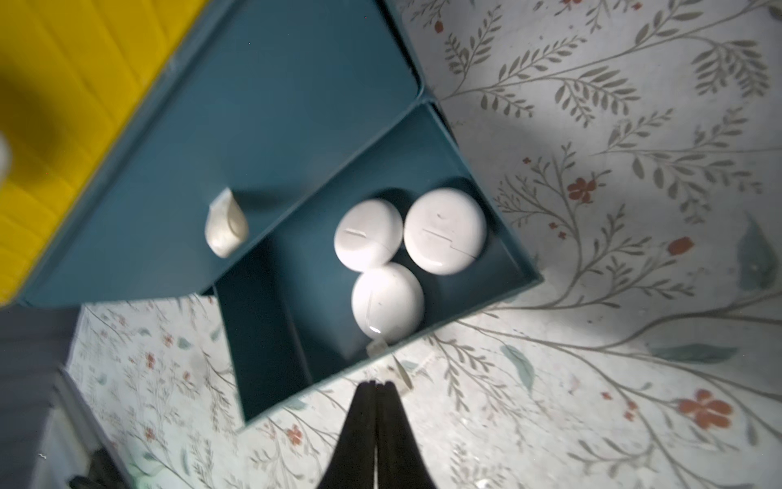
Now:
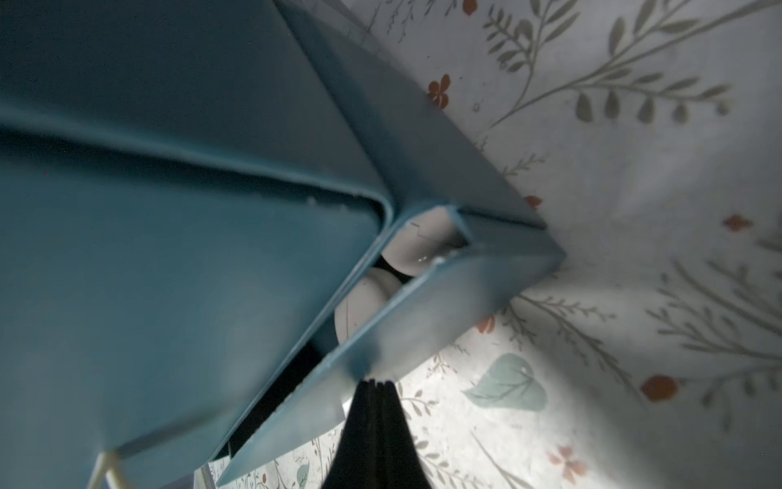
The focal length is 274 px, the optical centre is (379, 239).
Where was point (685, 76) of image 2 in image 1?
[522, 98]
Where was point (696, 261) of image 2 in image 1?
[512, 175]
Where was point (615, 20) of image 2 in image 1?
[503, 65]
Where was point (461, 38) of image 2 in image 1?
[431, 44]
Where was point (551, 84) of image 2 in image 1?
[473, 86]
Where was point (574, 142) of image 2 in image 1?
[478, 118]
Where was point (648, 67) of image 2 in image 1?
[511, 90]
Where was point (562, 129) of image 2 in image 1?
[474, 110]
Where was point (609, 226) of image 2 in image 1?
[485, 160]
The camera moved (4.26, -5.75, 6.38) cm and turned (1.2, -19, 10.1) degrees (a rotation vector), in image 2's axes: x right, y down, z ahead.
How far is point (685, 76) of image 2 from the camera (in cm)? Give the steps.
Same point in image 1: (522, 98)
Lens distortion: small, but non-square pixels can throw off triangulation
Estimated depth ≈ 7.4 cm
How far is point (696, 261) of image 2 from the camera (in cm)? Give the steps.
Same point in image 1: (512, 175)
Lens distortion: small
With the camera's turn undone = (512, 175) rotated by (-1.2, 19, -10.1) degrees = (632, 128)
Parallax in y = 128 - 261 = -133 px
Pixels from centre = 128 - 239 = -111 px
Depth = (focal length × move down - pixels from centre × move ahead) / parallax = (274 × (-5.75) - (-111) × 6.38) / (-133) = (-1575.5 - (-708.18)) / (-133) = -867.32 / (-133) = 6.5 cm
